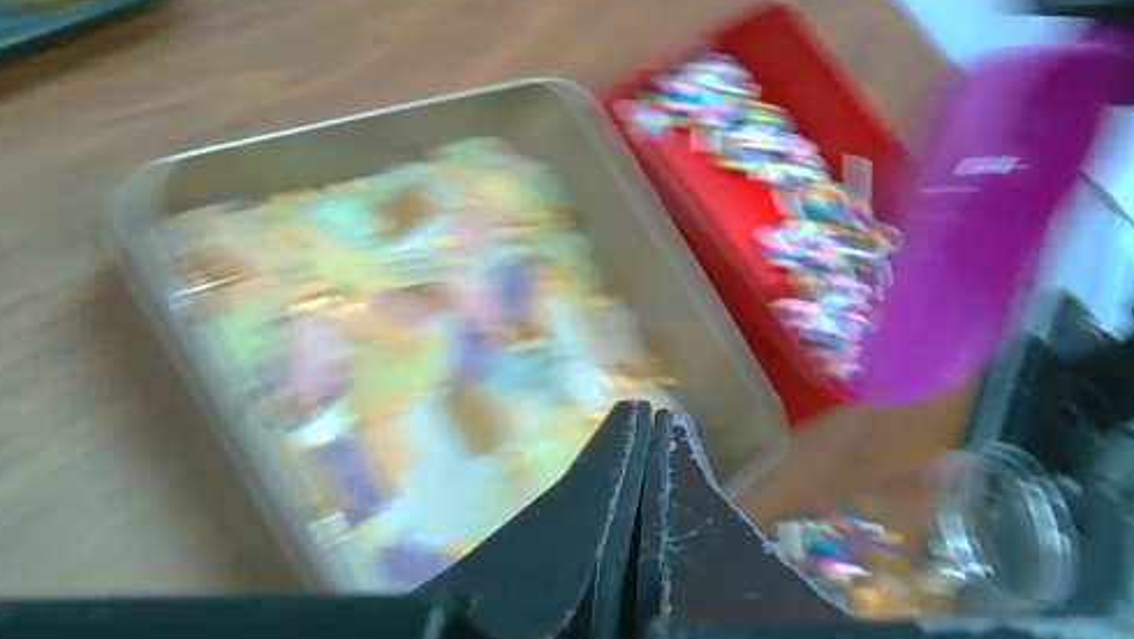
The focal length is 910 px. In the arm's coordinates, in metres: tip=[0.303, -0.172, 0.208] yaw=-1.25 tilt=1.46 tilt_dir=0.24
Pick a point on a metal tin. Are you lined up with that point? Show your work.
Metal tin: pixel (545, 116)
Spot straight below the gripper: (314, 636)
Error right in the picture ≈ 0.040 m
Error up in the picture ≈ 0.211 m
Picture right, in the arm's axes = (cos(yaw), sin(yaw)) = (cos(-1.25), sin(-1.25)) = (0.315, -0.949)
Picture up, in the arm's axes = (-sin(yaw), cos(yaw)) = (0.949, 0.315)
Move = error right × picture right + error up × picture up = 0.040 × (0.315, -0.949) + 0.211 × (0.949, 0.315) = (0.213, 0.029) m
Target = tip + move = (0.303, -0.172) + (0.213, 0.029) = (0.516, -0.143) m
Length of the move = √(0.213² + 0.029²) = 0.215 m
Lined up (within 0.02 m)? 0.215 ≥ 0.02, so no
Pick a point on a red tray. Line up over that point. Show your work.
Red tray: pixel (783, 45)
Spot straight below the gripper: (314, 636)
Error right in the picture ≈ 0.183 m
Error up in the picture ≈ 0.348 m
Picture right, in the arm's axes = (cos(yaw), sin(yaw)) = (cos(-1.25), sin(-1.25)) = (0.315, -0.949)
Picture up, in the arm's axes = (-sin(yaw), cos(yaw)) = (0.949, 0.315)
Move = error right × picture right + error up × picture up = 0.183 × (0.315, -0.949) + 0.348 × (0.949, 0.315) = (0.388, -0.064) m
Target = tip + move = (0.303, -0.172) + (0.388, -0.064) = (0.691, -0.236) m
Length of the move = √(0.388² + (-0.064)²) = 0.393 m
Lined up to begin with (within 0.02 m)? 0.393 ≥ 0.02, so no
